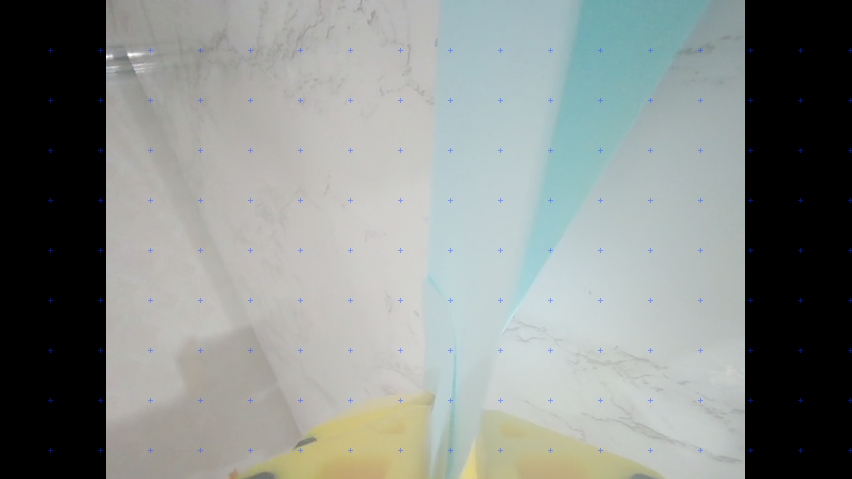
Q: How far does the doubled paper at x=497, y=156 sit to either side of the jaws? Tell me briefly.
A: 12 millimetres to the right, roughly.
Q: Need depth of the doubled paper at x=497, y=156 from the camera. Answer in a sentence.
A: It's roughly 124 millimetres from the lens.
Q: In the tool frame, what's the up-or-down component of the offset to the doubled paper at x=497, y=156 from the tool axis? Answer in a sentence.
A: Go 46 millimetres up.
